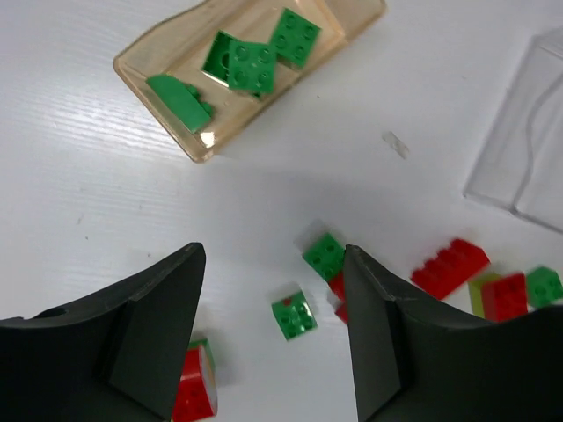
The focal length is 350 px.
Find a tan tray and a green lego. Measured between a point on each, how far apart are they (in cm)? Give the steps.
Tan tray: pixel (172, 48), depth ≈ 26.6 cm
Green lego: pixel (180, 97), depth ≈ 24.4 cm
Difference in the image plane ≈ 4.7 cm
Depth difference = 26.6 - 24.4 = 2.2 cm
Distance = √(difference in the image plane² + depth difference²) = √(4.7² + 2.2²) = 5.2 cm
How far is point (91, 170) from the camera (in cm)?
27.7
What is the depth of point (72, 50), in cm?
25.7
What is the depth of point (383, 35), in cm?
28.6
